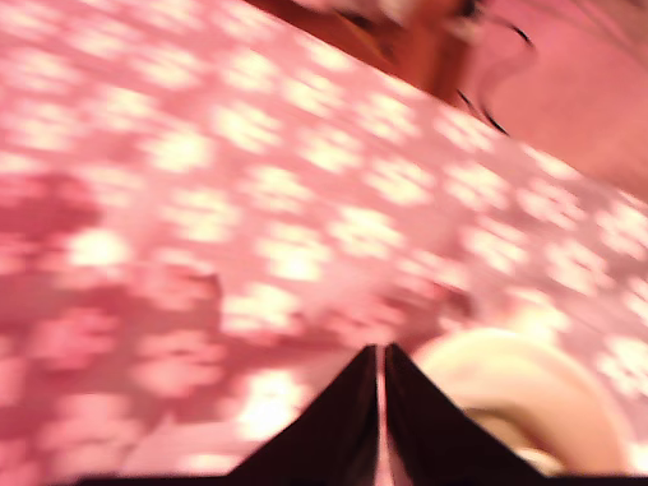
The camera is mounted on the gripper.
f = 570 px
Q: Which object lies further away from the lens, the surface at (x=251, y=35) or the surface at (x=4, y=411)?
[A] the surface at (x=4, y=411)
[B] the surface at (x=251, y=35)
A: B
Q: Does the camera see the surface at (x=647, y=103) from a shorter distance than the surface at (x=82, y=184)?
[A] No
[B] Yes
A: A
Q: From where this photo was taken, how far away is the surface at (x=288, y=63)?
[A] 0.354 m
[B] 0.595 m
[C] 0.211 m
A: A
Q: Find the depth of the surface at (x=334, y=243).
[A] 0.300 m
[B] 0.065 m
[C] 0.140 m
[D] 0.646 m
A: A
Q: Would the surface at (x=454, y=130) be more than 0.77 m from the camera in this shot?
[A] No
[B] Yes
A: A
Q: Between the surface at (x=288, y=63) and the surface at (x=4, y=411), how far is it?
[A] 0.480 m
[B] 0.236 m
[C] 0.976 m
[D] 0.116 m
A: B
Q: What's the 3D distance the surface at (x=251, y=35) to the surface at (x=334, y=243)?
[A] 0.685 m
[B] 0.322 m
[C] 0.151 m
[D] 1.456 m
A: C
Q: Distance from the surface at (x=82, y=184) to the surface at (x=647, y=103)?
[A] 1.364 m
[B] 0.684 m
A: A
